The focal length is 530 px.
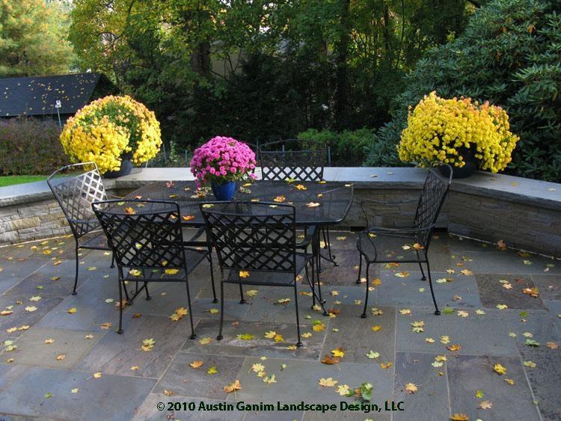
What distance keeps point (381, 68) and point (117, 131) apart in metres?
7.07

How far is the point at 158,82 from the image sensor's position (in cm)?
1291

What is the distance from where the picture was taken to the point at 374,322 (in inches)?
141

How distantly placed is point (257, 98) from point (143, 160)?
22.8 feet

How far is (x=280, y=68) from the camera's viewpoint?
12.5 metres

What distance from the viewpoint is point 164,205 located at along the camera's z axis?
4137 millimetres

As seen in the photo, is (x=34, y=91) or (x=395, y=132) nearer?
(x=395, y=132)

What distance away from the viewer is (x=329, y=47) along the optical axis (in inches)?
480

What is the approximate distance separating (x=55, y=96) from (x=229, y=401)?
52.0 feet

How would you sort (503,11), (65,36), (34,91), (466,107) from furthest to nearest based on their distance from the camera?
(65,36), (34,91), (503,11), (466,107)

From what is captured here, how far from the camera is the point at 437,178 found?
3814 mm

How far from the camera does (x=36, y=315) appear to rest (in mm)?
3951

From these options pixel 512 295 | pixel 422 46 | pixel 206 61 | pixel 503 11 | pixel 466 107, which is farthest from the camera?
pixel 206 61

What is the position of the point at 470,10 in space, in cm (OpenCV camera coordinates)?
(377, -397, 1045)

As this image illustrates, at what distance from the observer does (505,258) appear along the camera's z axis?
4.56 m

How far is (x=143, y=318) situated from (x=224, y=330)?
0.65m

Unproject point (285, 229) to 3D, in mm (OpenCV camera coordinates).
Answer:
(29, 112, 3156)

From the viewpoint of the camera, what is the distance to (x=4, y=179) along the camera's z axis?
28.3 feet

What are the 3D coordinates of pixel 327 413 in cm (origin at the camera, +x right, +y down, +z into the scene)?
(24, 104, 268)

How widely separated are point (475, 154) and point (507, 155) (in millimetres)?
314

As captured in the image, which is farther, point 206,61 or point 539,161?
point 206,61

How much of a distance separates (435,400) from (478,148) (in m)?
2.76

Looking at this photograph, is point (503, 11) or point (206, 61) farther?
point (206, 61)
